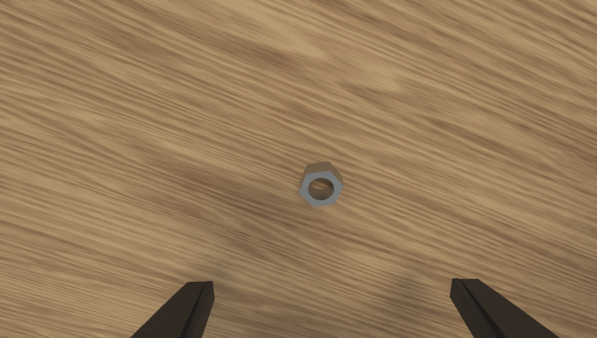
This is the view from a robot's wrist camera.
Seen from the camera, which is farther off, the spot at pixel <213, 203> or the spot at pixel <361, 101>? The spot at pixel <213, 203> is the more distant one.
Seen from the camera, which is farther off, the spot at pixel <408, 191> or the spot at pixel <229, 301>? The spot at pixel <229, 301> is the more distant one.
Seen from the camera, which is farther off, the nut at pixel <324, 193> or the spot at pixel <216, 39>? The nut at pixel <324, 193> is the more distant one.
